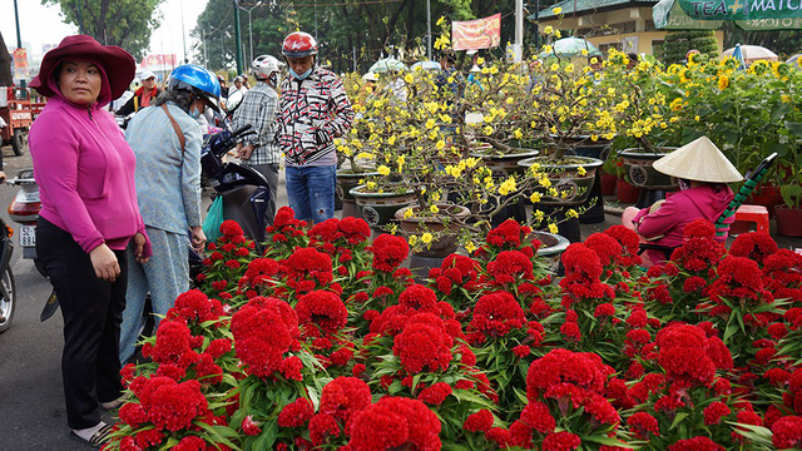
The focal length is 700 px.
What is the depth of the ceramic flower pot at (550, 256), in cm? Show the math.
Edge pixels: (552, 233), (552, 275)
True span: about 30.5 cm
Span in the image = 275 - 233 = 42 px
Depth = focal length * true span / span in the image = 700 * 30.5 / 42 = 508.3 cm
